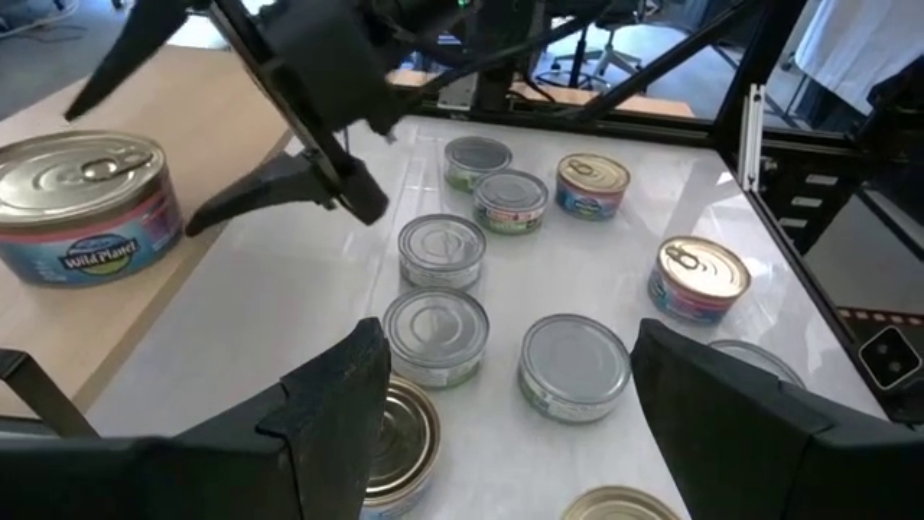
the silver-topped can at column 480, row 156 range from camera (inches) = 23
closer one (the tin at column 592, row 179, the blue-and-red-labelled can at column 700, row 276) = blue-and-red-labelled can
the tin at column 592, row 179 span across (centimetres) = 8
